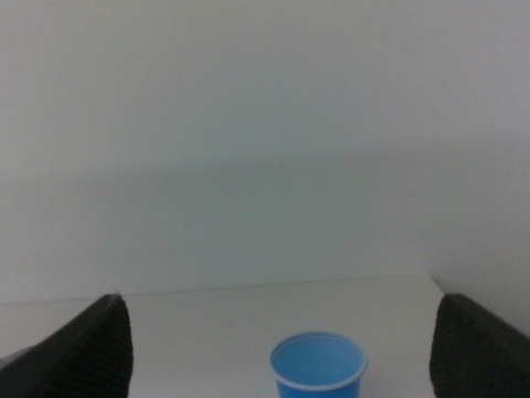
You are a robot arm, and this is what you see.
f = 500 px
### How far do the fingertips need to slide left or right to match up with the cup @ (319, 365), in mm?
Maybe 44mm to the right.

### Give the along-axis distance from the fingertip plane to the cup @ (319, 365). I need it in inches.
That'd be 8.7in.

